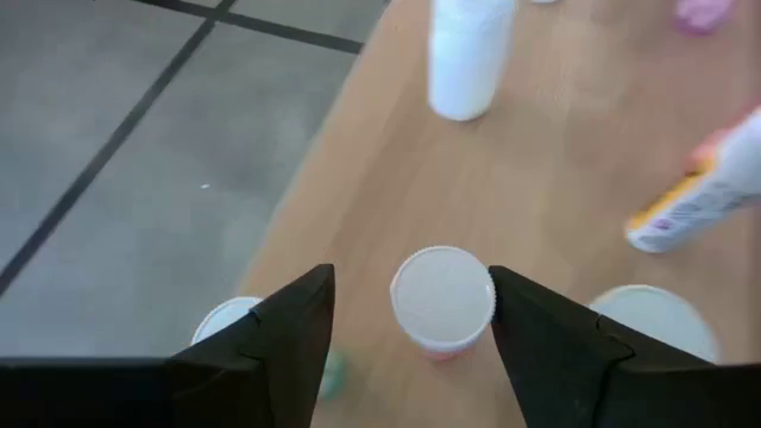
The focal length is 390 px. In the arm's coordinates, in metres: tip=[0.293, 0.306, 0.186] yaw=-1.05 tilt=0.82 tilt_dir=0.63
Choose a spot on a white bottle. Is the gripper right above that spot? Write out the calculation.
White bottle: at (471, 23)
Going straight down, the gripper lands at: (423, 320)
Gap right in the picture ≈ 0.024 m
Gap up in the picture ≈ 0.099 m
Picture right, in the arm's axes = (cos(yaw), sin(yaw)) = (cos(-1.05), sin(-1.05)) = (0.498, -0.867)
Picture up, in the arm's axes = (-sin(yaw), cos(yaw)) = (0.867, 0.498)
Move = gap right · picture right + gap up · picture up = 0.024 · (0.498, -0.867) + 0.099 · (0.867, 0.498) = (0.098, 0.028) m
New position = tip + move = (0.293, 0.306) + (0.098, 0.028) = (0.391, 0.334) m
Distance to move = √(0.098² + 0.028²) = 0.102 m
Lined up (within 0.02 m)? 0.102 ≥ 0.02, so no
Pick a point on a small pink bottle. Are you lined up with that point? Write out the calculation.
Small pink bottle: at (702, 23)
Going straight down, the gripper lands at: (423, 320)
Gap right in the picture ≈ 0.151 m
Gap up in the picture ≈ 0.146 m
Picture right, in the arm's axes = (cos(yaw), sin(yaw)) = (cos(-1.05), sin(-1.05)) = (0.498, -0.867)
Picture up, in the arm's axes = (-sin(yaw), cos(yaw)) = (0.867, 0.498)
Move = gap right · picture right + gap up · picture up = 0.151 · (0.498, -0.867) + 0.146 · (0.867, 0.498) = (0.202, -0.058) m
New position = tip + move = (0.293, 0.306) + (0.202, -0.058) = (0.495, 0.248) m
Distance to move = √(0.202² + (-0.058)²) = 0.210 m
Lined up (within 0.02 m)? 0.210 ≥ 0.02, so no
